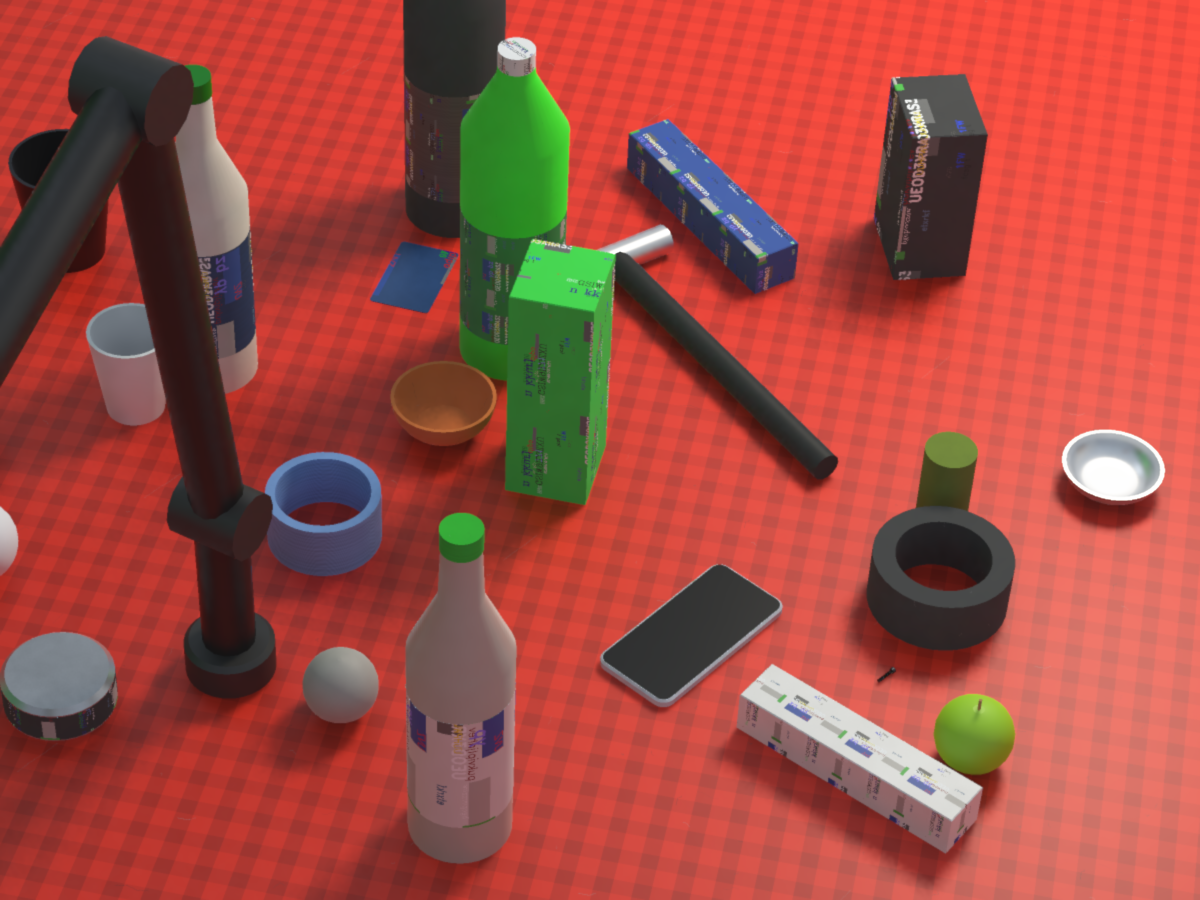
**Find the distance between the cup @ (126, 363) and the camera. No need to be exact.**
The cup @ (126, 363) sits about 2.4 m away.

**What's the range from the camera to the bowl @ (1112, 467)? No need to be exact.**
2.4 m.

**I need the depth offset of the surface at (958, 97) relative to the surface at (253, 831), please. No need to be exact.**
I'd say 0.4 m.

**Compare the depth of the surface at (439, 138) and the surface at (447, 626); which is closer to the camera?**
The surface at (447, 626), by the look of it.

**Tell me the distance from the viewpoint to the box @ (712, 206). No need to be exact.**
Maybe 2.6 m.

